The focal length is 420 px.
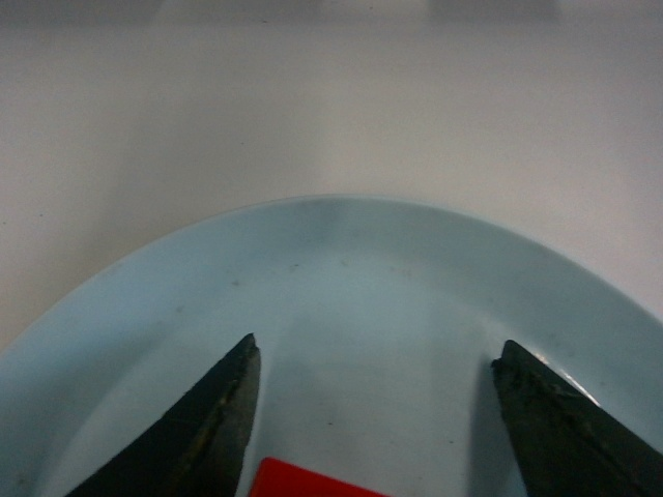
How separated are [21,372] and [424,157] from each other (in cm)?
12.6

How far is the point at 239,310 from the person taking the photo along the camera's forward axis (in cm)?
10.9

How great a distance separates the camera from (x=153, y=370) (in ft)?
0.34

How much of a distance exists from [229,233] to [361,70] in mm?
95

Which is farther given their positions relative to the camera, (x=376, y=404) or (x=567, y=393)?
(x=376, y=404)

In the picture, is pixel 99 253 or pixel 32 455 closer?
pixel 32 455

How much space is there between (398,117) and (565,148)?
0.06 metres

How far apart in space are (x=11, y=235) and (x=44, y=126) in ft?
0.16

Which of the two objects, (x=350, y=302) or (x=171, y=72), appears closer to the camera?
(x=350, y=302)

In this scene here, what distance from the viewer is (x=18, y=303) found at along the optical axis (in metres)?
0.12

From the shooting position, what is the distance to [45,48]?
176 mm

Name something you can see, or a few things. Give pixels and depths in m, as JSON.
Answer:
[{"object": "plate", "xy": [362, 269], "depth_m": 0.111}, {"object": "red block", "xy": [300, 483], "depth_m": 0.084}]

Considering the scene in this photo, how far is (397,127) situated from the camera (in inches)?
5.77

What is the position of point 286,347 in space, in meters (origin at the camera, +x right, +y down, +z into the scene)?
(-0.014, 0.023, 0.106)

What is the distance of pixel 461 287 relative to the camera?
10.7cm

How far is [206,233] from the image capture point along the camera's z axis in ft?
0.35

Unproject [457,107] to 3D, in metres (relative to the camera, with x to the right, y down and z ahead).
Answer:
(0.043, -0.055, 0.151)

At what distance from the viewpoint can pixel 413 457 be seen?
0.09 metres
